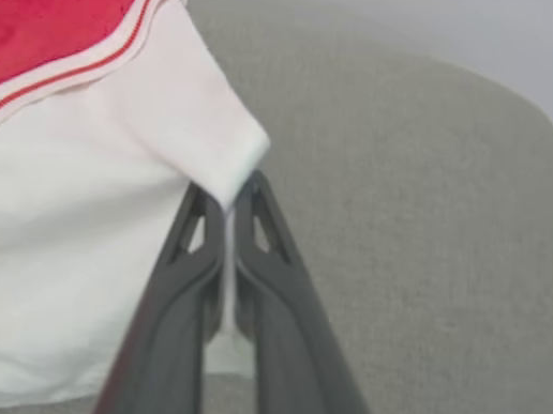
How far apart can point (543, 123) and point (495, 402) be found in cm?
22.6

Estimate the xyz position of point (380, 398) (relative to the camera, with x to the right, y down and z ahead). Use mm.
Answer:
(52, 96, 279)

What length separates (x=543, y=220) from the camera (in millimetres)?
361

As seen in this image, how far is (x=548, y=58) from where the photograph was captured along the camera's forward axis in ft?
1.942

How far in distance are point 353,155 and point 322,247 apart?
0.231 feet

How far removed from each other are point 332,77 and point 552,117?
0.421m

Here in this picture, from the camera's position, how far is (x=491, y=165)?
0.370 m

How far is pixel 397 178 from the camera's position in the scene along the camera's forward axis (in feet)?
1.120

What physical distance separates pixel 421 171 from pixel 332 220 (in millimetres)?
77

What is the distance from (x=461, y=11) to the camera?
554 mm

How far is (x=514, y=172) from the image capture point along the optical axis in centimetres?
37.3

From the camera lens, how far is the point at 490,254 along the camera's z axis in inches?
13.18

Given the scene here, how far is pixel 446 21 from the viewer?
1.858 feet

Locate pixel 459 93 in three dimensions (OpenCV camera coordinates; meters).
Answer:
(0.137, -0.086, 0.400)

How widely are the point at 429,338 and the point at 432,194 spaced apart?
3.63 inches

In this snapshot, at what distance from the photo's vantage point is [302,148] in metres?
0.332

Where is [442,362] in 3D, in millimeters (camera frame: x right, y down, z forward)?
(87, 82, 296)
